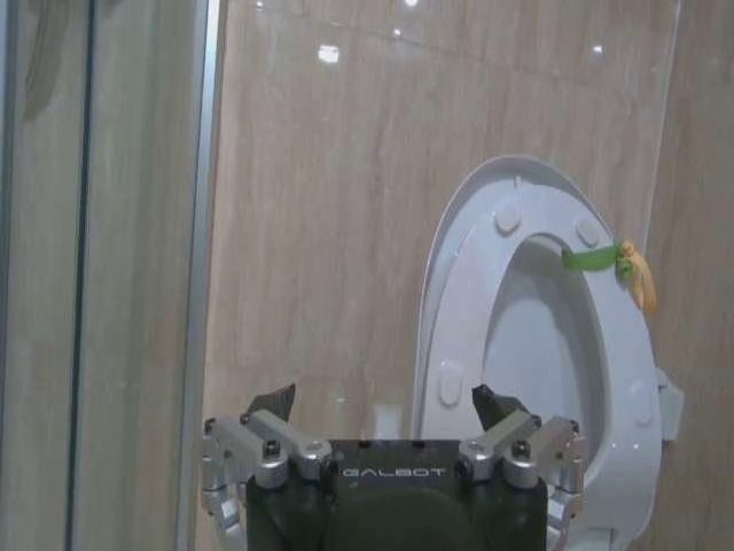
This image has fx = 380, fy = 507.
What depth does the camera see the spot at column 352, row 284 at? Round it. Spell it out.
eighty-nine centimetres
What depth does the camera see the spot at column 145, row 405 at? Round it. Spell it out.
sixty-nine centimetres
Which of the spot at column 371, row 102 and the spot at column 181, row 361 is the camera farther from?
the spot at column 371, row 102
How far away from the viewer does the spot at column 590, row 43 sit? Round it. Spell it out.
ninety-two centimetres
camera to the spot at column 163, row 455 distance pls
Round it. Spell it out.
seventy-three centimetres
